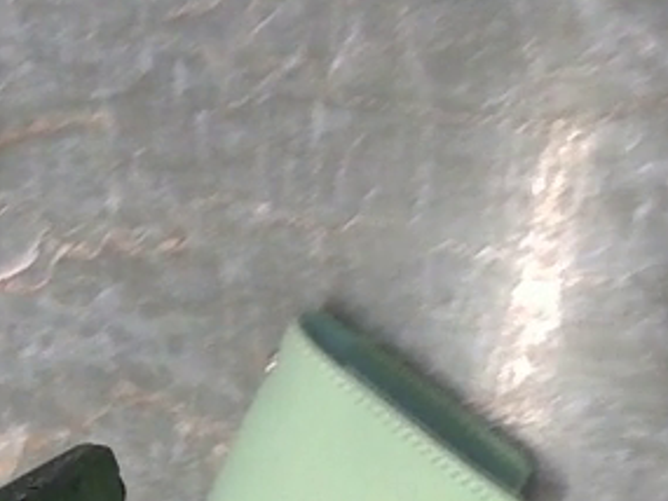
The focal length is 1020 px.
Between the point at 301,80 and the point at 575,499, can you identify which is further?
the point at 301,80

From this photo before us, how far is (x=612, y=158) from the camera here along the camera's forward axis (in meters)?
0.23

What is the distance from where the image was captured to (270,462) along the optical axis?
0.27 meters

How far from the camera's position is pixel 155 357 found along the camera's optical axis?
30.8cm

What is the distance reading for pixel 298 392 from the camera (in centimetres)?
26.0

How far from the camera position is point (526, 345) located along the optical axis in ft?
0.80

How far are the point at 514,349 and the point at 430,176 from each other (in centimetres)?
4.8

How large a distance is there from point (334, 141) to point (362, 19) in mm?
31

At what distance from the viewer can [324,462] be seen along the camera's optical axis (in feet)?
0.84

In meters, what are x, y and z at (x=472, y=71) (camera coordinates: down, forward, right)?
(-0.042, 0.245, 0.034)

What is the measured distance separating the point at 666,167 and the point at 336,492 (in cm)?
11.4

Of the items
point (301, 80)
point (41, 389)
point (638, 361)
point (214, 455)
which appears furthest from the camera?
point (41, 389)

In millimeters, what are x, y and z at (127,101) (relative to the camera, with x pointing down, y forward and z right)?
(-42, 305, -59)

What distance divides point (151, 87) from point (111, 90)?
0.050 ft

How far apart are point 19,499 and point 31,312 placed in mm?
227

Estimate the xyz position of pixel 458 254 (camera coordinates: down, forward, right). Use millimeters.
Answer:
(1, 251, 31)

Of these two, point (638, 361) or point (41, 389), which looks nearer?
point (638, 361)

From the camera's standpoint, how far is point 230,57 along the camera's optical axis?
11.17 inches

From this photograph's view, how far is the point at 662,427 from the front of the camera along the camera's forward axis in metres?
0.23

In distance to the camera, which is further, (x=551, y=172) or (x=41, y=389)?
(x=41, y=389)

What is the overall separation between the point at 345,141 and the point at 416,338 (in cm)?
5.4

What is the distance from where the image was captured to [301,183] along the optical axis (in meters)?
0.28

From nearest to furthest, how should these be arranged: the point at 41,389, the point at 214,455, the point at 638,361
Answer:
the point at 638,361, the point at 214,455, the point at 41,389
